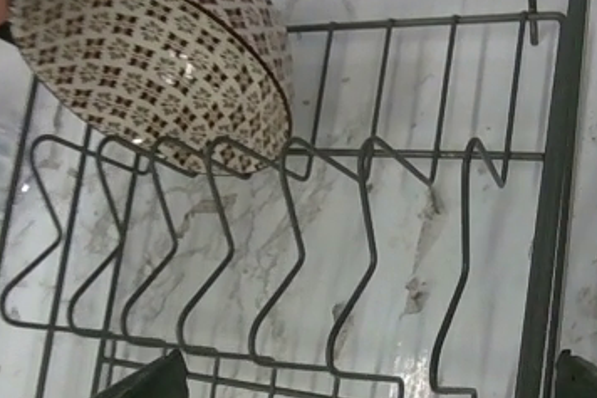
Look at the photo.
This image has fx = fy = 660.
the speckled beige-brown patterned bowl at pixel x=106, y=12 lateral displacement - Left 104 mm.
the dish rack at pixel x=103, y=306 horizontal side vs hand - Left.
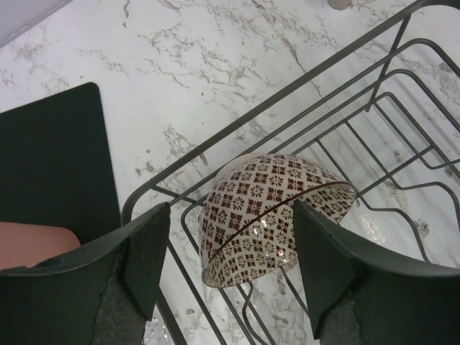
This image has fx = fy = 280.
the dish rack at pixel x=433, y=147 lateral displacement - Right 185 mm.
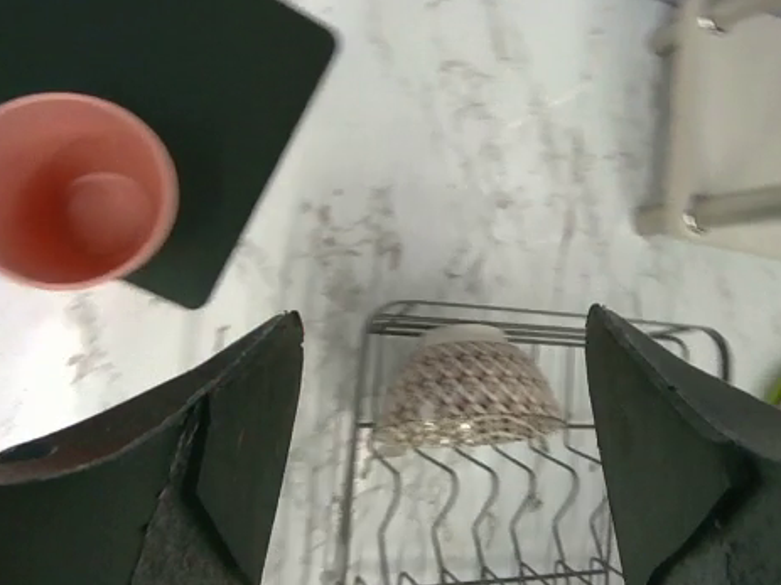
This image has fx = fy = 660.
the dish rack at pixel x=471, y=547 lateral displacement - Right 17 mm.
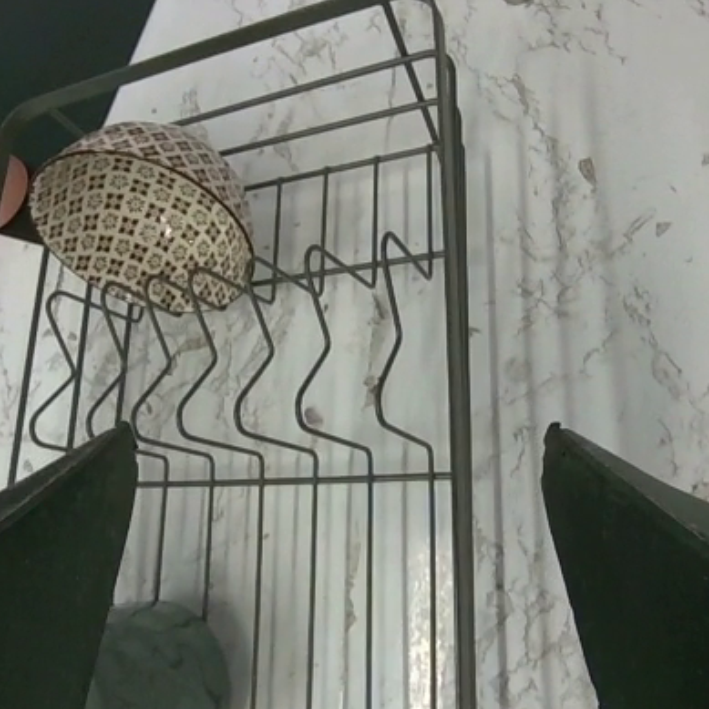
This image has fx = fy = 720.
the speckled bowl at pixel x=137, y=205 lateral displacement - Left 97 mm.
